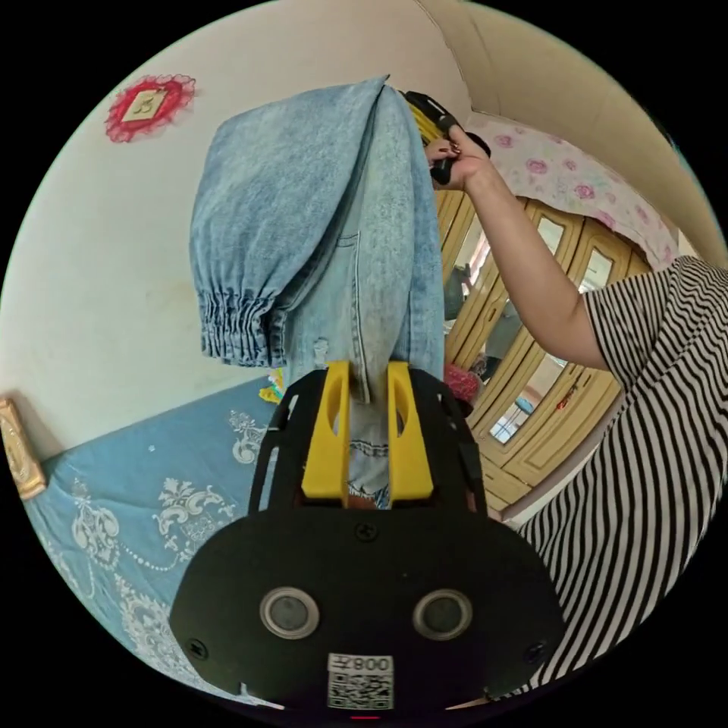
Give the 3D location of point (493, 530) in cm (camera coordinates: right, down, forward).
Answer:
(3.7, 4.6, 4.5)

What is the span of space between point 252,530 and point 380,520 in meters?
0.036

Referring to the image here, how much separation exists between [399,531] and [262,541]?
37 millimetres

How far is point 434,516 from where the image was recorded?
5.0 cm

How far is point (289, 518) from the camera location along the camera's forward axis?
0.049 meters

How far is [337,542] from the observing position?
0.146ft

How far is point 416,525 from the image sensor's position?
4.8 cm

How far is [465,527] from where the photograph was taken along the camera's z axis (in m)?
0.046

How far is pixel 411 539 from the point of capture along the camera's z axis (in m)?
0.045

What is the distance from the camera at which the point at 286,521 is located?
0.157 ft

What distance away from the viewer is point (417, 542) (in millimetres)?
44

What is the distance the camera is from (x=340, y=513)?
51 millimetres

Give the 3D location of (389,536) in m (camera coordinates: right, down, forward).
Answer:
(0.006, 0.044, 0.046)

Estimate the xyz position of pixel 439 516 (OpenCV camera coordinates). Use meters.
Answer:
(0.020, 0.041, 0.050)

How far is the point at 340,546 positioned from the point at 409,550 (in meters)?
0.018
